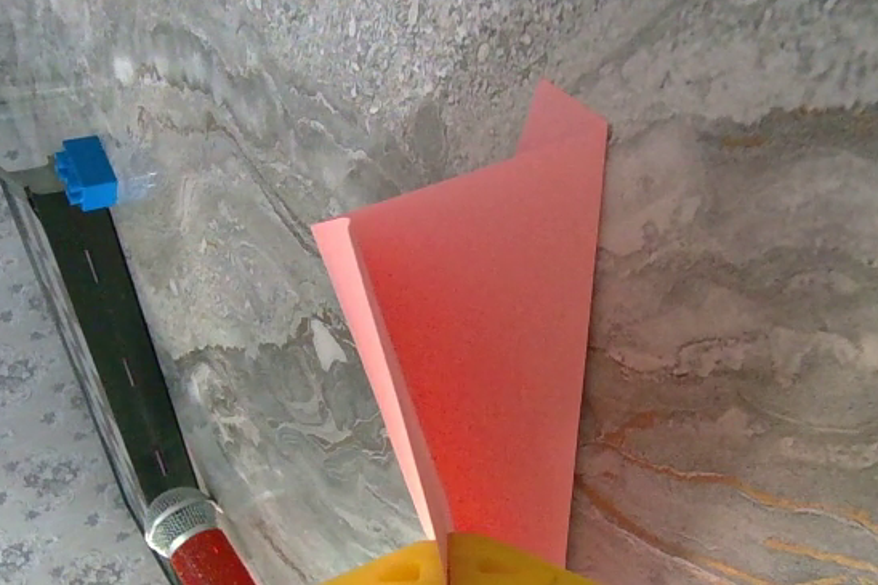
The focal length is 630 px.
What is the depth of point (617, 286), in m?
0.104
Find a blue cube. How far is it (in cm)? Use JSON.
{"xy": [87, 172], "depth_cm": 36.2}
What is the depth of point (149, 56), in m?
0.249
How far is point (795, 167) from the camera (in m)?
0.076
